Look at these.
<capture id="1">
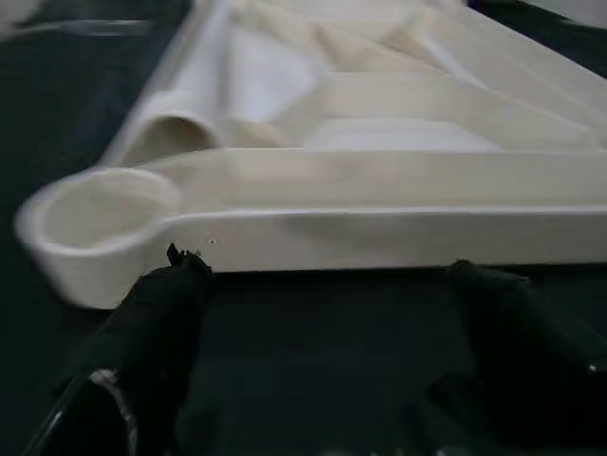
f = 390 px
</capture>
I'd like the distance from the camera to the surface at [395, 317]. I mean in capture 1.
About 0.142 metres.
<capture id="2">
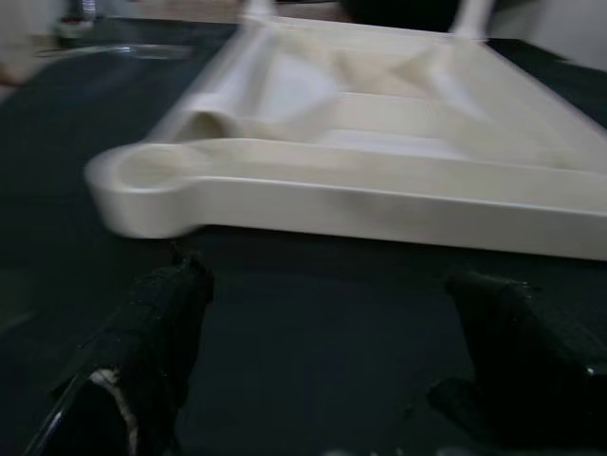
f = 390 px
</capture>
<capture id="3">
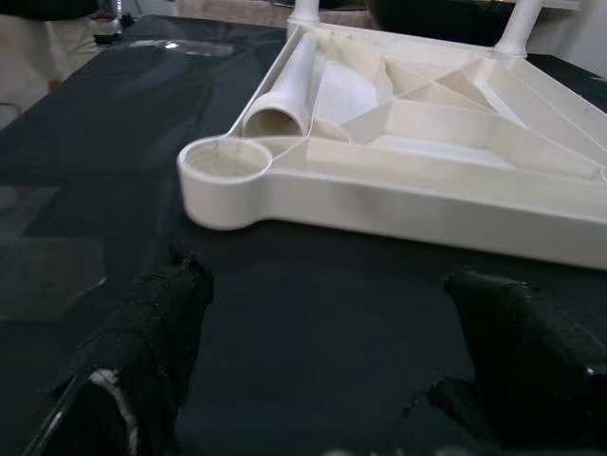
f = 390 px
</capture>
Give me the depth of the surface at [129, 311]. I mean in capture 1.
About 0.068 metres.
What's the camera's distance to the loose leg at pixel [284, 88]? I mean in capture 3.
About 0.286 metres.
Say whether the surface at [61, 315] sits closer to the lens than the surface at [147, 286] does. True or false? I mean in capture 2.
False.
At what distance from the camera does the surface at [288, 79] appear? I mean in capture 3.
About 0.312 metres.
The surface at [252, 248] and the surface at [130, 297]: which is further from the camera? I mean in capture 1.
The surface at [252, 248].
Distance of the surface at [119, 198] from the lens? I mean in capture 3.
About 0.249 metres.
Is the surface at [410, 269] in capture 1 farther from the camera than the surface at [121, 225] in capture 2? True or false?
False.
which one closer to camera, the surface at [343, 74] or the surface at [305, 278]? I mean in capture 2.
The surface at [305, 278].
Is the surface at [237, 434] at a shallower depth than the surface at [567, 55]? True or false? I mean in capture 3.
True.
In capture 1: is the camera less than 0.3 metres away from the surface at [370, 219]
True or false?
True.
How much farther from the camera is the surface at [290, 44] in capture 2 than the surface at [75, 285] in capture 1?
0.313 metres.
